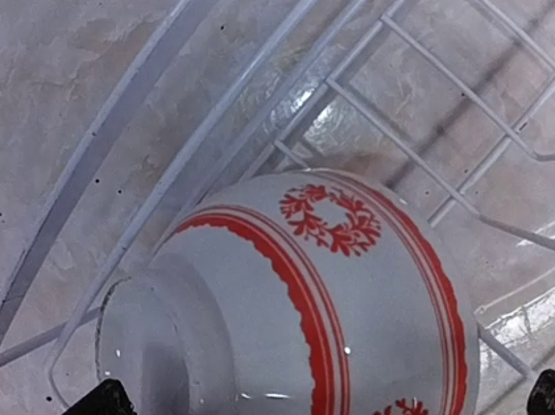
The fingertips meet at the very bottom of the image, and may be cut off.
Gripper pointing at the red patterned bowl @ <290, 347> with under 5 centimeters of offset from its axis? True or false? True.
